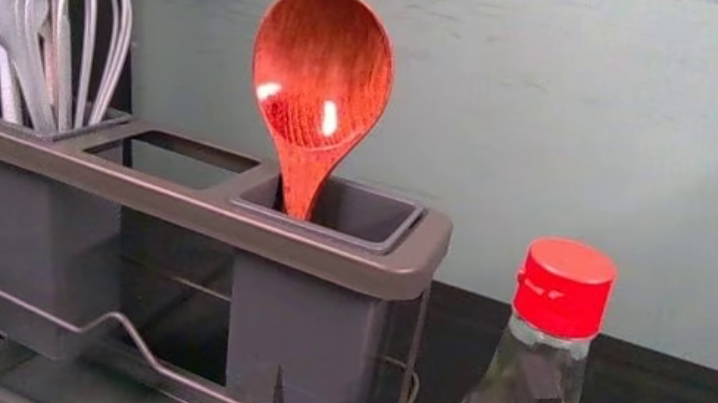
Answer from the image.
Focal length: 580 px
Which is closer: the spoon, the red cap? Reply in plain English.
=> Comparing how far the spoon and the red cap are from the camera, the nearer is the red cap.
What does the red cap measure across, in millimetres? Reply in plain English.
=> The width across the red cap works out to 28 mm.
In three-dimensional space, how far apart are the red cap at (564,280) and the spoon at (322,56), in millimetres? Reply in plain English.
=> The distance from the red cap at (564,280) to the spoon at (322,56) is 128 mm.
